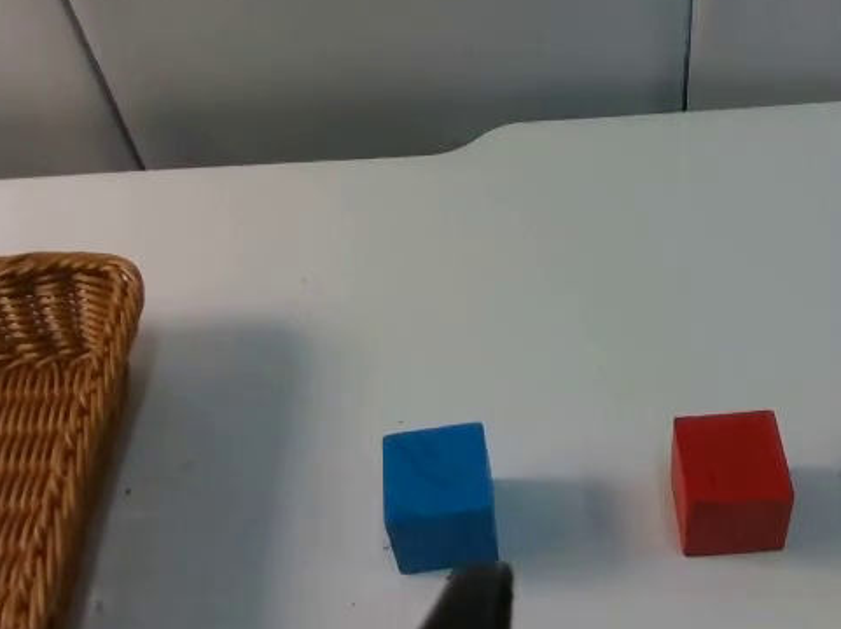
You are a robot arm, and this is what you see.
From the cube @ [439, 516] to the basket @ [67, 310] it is 252 mm.
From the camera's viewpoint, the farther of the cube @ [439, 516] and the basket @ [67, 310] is the basket.
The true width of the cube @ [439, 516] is 48 mm.
